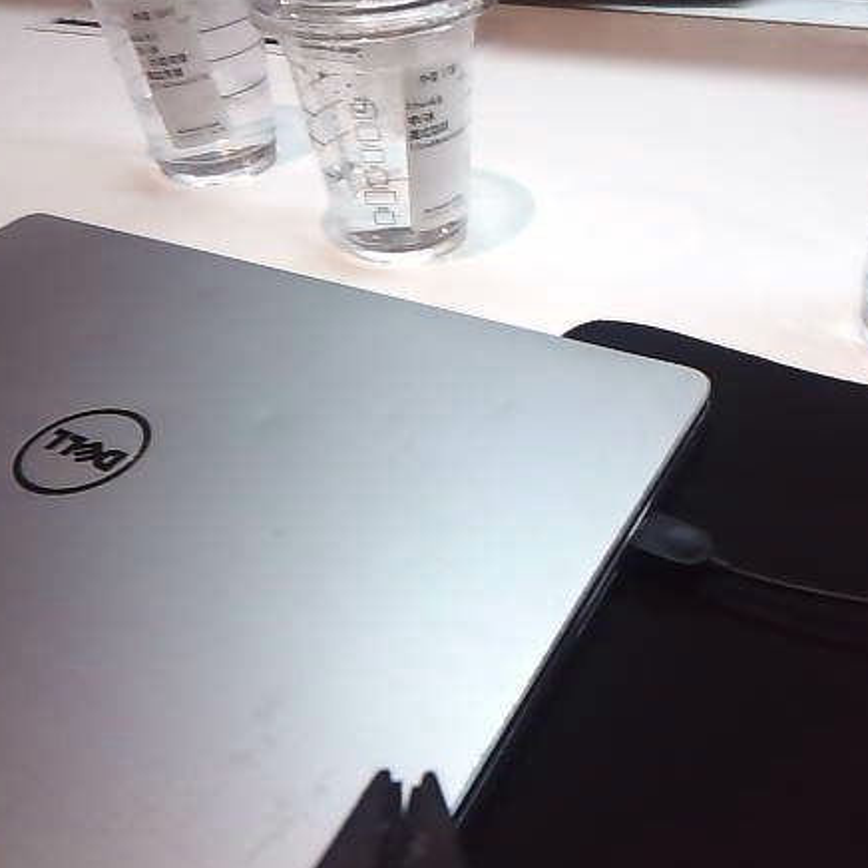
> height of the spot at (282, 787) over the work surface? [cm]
2
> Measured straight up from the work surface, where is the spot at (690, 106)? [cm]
0
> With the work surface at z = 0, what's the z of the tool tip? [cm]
11
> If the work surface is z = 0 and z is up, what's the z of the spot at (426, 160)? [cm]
5
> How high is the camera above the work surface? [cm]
20
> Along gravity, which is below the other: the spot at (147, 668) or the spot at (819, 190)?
spot at (819, 190)
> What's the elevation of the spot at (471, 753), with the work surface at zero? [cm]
2
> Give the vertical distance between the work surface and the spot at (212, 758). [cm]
2
